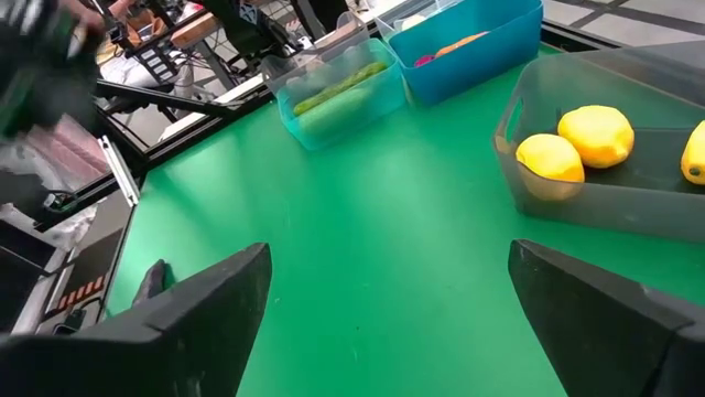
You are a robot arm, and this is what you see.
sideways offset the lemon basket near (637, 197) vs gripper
Just about 0.191 m right.
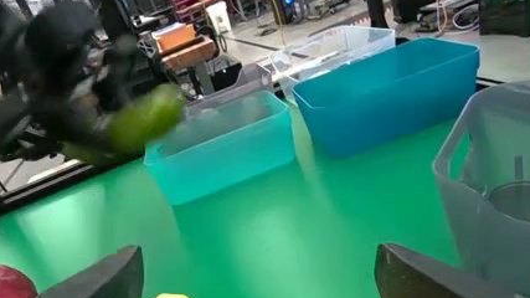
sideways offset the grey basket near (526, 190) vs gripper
Just about 0.247 m right.
